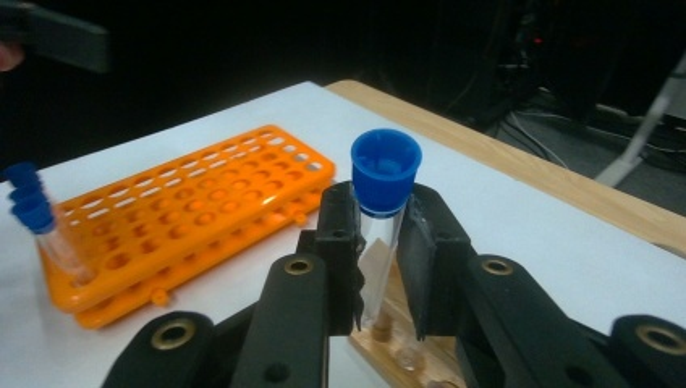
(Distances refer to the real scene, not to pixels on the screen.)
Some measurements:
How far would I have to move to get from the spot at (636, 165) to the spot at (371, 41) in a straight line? 1.26 meters
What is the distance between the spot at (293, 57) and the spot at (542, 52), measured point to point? 1.32 meters
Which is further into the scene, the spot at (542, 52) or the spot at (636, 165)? the spot at (542, 52)
